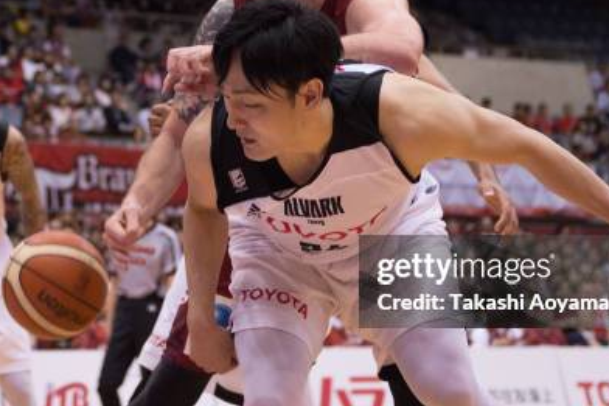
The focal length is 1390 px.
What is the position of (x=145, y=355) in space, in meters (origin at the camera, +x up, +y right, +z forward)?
(-0.56, -0.58, 5.08)

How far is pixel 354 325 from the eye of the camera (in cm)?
416

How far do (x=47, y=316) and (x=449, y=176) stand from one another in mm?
13833

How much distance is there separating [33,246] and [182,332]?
4.12 feet

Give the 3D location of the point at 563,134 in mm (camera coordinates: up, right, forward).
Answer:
(1141, 4312, 23241)

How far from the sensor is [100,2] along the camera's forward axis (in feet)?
81.4

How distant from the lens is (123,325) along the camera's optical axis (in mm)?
10117

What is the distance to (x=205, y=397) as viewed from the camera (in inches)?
425

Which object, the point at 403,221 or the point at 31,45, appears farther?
the point at 31,45

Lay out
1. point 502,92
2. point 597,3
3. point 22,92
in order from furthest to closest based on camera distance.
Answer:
1. point 597,3
2. point 502,92
3. point 22,92

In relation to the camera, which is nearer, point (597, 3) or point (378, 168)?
point (378, 168)

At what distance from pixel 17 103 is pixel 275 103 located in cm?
1539

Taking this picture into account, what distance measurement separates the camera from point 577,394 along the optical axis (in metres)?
12.8

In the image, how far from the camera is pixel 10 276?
540 cm

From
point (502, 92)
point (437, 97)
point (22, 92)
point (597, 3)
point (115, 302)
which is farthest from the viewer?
point (597, 3)

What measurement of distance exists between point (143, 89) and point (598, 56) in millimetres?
10232

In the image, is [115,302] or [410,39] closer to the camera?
[410,39]

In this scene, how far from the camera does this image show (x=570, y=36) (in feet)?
96.8

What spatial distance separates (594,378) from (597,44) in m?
17.3

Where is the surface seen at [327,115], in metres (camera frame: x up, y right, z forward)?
(0.23, 0.06, 3.69)

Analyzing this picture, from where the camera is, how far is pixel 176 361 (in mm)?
4444

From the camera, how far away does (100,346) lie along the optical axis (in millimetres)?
12637

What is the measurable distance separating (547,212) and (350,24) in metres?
15.2
